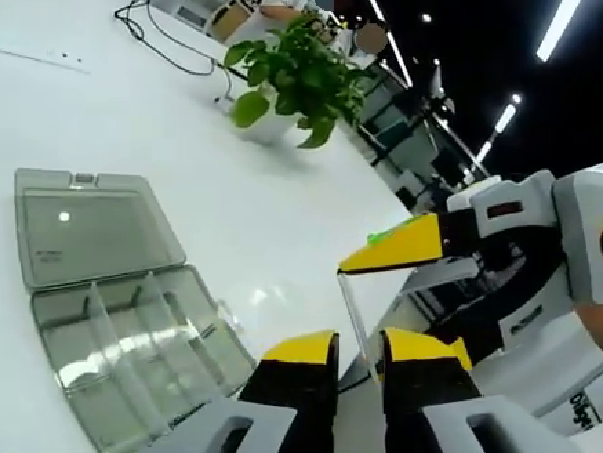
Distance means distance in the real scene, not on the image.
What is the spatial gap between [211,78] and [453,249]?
80.7 centimetres

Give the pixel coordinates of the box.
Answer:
[65,350]

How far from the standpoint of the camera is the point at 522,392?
4.341 feet

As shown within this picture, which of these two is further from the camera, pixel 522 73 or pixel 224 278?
pixel 522 73

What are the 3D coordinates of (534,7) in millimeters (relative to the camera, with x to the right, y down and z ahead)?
(2310, -2292, 1609)

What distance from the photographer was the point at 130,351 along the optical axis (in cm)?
19.4

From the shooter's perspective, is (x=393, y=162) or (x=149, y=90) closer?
(x=149, y=90)

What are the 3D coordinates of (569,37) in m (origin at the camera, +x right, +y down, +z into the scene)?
(2.592, -1.893, 1.477)

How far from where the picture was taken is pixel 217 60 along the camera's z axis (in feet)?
2.810

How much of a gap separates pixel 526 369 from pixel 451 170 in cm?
371.0

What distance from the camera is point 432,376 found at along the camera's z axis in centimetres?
6.9

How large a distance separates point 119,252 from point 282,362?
208mm

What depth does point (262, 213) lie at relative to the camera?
0.497 meters

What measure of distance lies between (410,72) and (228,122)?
523.9 centimetres

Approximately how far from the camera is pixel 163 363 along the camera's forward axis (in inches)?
8.27

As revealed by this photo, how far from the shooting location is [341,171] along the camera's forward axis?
109.9 cm

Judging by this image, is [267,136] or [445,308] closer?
[267,136]

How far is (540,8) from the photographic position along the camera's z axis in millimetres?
1555
